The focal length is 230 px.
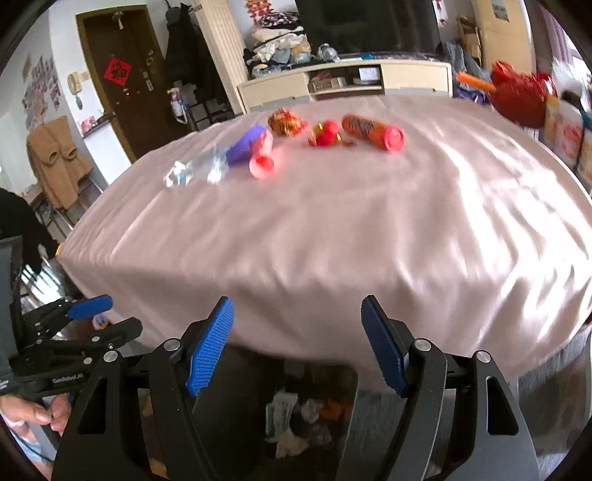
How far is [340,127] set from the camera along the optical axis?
308 millimetres

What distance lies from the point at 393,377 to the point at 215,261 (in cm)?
14.3

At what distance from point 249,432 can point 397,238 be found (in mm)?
437

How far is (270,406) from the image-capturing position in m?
0.35

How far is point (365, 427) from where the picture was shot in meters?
0.32

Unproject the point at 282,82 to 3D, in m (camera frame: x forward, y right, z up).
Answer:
(1.261, -0.087, 1.088)

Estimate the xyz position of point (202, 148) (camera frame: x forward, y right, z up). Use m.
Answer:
(0.410, -0.190, 0.193)

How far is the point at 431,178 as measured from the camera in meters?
0.17

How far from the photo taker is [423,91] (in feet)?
3.42

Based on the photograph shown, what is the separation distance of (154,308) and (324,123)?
32.0cm

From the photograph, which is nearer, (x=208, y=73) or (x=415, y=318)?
(x=415, y=318)

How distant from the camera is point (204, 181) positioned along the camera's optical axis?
0.28 meters

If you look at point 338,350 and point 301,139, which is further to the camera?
point 301,139

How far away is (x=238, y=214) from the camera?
202mm

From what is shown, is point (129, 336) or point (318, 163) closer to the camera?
point (129, 336)

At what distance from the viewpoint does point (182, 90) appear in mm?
1670

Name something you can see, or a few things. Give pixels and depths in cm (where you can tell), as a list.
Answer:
- crushed clear bottle [192, 170]
- dark bin [315, 411]: 33.8 cm
- red ornament [326, 134]: 25.0 cm
- pink cloth [333, 229]: 15.9 cm
- cream cabinet [344, 83]: 127.0 cm
- brown door [118, 85]

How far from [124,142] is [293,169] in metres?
1.94
